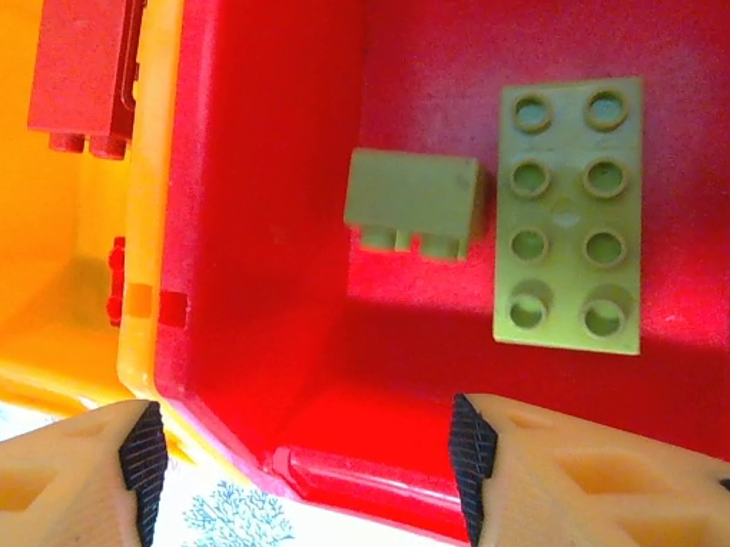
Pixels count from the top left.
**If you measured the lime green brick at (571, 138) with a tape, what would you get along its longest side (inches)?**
2.4

